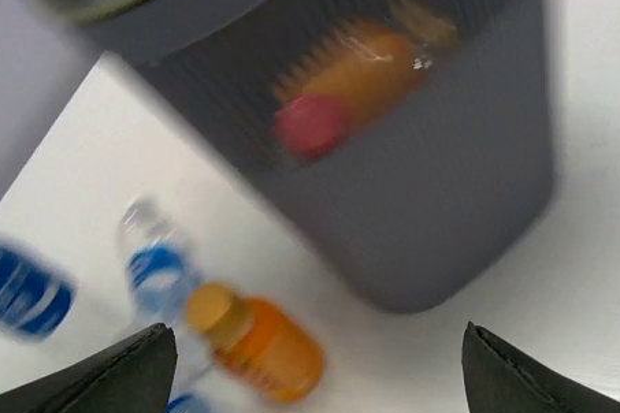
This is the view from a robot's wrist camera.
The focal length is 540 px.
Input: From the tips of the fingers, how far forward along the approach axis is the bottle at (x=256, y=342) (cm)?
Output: Roughly 11.5 centimeters.
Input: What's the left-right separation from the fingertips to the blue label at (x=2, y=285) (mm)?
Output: Something like 254 millimeters left.
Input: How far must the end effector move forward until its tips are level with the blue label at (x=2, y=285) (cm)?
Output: 16.8 centimeters.
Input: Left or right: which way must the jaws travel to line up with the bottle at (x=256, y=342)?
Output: I'm going with left.
